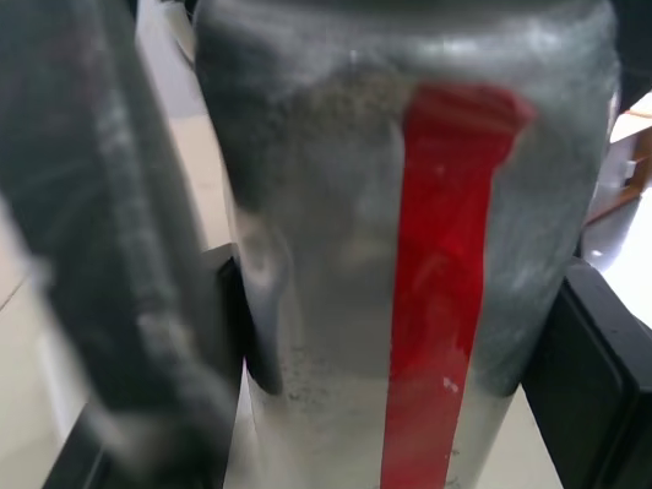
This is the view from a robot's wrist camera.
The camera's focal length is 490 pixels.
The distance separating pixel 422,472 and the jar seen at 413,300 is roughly 1.6 inches.
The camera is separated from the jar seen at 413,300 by 2.5 inches.
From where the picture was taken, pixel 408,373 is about 2.7 inches away.
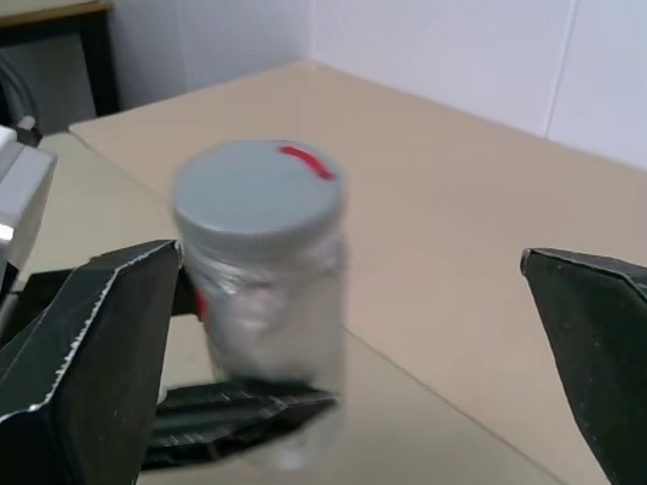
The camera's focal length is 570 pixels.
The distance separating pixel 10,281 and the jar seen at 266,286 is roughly 2.8 inches.
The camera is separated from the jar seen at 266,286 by 5.8 inches.
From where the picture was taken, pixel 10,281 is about 6.0 inches away.
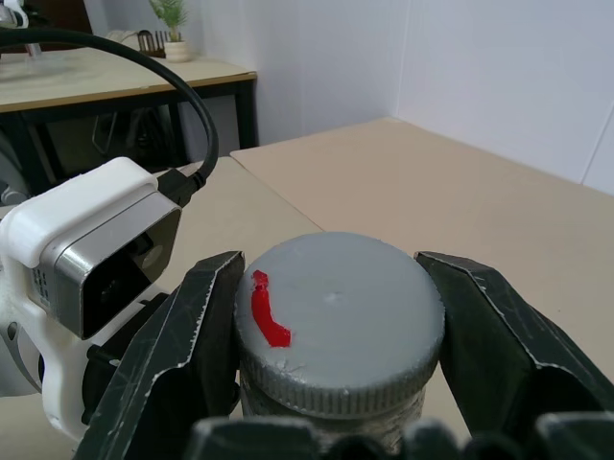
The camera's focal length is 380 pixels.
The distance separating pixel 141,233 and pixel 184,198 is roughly 1.5 inches.
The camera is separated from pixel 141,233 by 4.5 inches.
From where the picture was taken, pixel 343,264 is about 3.5 inches away.
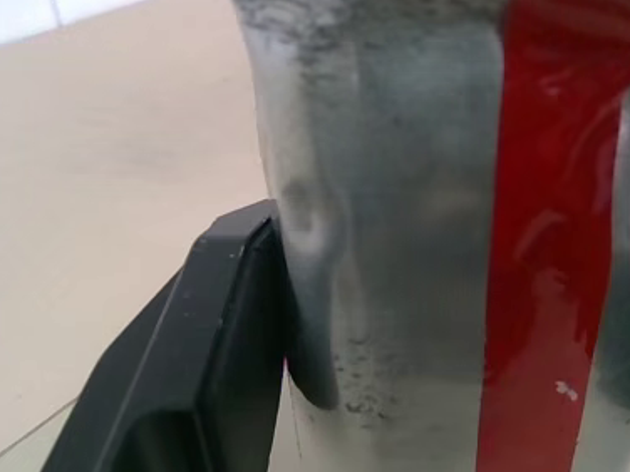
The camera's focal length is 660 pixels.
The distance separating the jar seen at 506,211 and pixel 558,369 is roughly 0.8 inches.
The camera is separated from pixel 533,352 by 2.6 inches.
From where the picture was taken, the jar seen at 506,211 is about 2.3 inches away.
